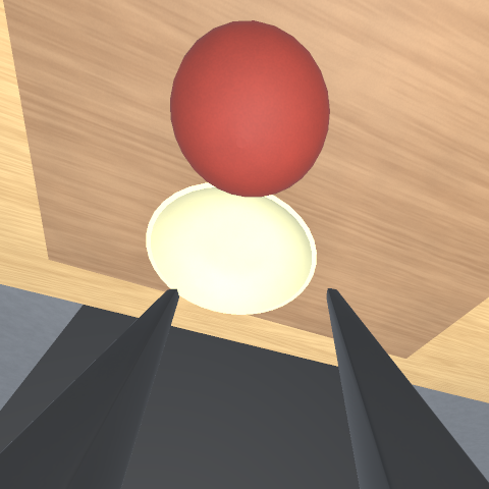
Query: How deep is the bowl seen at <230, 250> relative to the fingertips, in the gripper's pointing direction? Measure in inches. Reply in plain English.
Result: The gripper's remaining advance to be level with the bowl seen at <230, 250> is 2.8 inches.
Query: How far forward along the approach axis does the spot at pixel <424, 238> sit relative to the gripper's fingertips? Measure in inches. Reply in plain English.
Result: The approach-axis offset between the TCP and the spot at pixel <424, 238> is 2.7 inches.
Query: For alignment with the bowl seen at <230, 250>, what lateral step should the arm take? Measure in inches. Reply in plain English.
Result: The arm's lateral step to align the jaws with the bowl seen at <230, 250> is 0.9 inches to the left.
